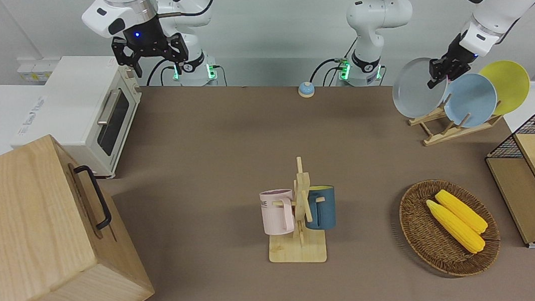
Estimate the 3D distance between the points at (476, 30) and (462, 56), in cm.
7.7
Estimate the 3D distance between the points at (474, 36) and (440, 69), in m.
0.152
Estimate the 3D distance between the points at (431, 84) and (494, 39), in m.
0.207
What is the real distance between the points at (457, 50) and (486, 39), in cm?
7.4
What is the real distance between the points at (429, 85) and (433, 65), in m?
0.091
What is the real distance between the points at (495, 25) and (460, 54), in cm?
9.7
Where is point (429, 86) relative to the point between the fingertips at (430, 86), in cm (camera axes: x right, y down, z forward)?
-1.1, 0.1, -1.4
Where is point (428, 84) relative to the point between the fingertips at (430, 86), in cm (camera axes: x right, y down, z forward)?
-1.3, -0.5, -1.4
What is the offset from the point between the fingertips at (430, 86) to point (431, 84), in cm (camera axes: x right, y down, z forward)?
-0.6, -0.3, -1.8
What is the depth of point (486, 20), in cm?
71.1
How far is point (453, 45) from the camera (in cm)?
80.1
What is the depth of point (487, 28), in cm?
71.8
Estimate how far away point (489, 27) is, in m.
0.713
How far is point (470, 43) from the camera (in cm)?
71.8
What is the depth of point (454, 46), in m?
0.796
